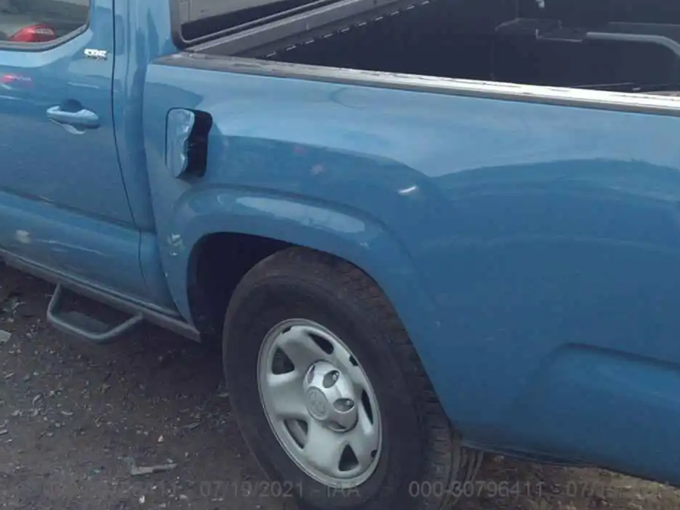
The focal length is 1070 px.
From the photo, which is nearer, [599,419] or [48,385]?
[599,419]

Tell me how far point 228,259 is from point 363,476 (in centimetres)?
78

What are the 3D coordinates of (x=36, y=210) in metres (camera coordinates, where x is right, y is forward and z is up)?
(-1.09, 3.91, 0.16)

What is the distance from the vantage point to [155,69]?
3.13m

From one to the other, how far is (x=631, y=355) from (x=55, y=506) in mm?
2054

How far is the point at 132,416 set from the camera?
4000 mm

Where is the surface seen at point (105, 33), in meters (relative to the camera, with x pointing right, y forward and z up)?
(-0.71, 3.28, 0.67)

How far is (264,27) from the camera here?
3408mm

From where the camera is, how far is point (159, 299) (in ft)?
11.6

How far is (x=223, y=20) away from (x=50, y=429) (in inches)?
65.0

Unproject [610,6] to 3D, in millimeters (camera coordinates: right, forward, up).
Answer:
(1068, 4143, 981)

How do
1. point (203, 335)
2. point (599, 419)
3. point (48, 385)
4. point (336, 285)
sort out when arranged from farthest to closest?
point (48, 385) → point (203, 335) → point (336, 285) → point (599, 419)

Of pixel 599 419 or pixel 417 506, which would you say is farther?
pixel 417 506

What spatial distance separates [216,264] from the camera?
3319 millimetres

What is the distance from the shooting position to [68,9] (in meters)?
3.46

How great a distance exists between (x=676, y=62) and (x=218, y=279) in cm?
184

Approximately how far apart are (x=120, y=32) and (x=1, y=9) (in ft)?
2.64

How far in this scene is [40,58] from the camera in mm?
3538

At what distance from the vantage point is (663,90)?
12.8 ft

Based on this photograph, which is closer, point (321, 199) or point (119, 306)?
point (321, 199)

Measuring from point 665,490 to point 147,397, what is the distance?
6.35 feet

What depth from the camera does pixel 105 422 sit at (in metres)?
3.97

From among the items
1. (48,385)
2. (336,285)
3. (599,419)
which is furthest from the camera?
(48,385)
